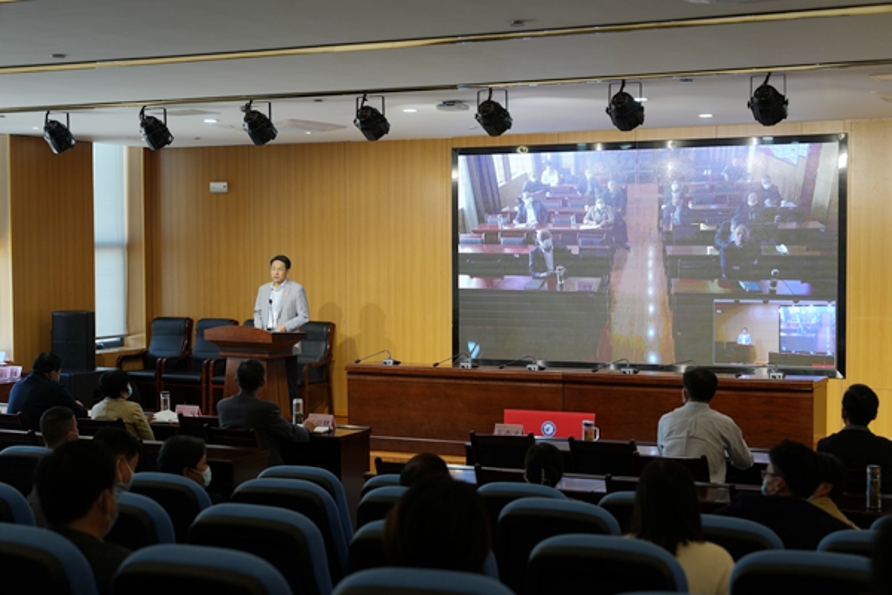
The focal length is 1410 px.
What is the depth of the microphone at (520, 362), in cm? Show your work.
Opposite edges: (502, 361), (545, 364)
Physical size across the line of sight ≈ 37.3 cm
Apparent size = √((545 − 502)² + (364 − 361)²) = 43 px
Distance = focal length × physical size ÷ apparent size = 1410 × 37.3 ÷ 43 = 1223.1 cm
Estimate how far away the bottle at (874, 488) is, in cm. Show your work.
Opposite edges: (873, 464), (873, 511)
Physical size across the line of sight ≈ 22.7 cm
Apparent size = 511 − 464 = 47 px
Distance = focal length × physical size ÷ apparent size = 1410 × 22.7 ÷ 47 = 681.0 cm
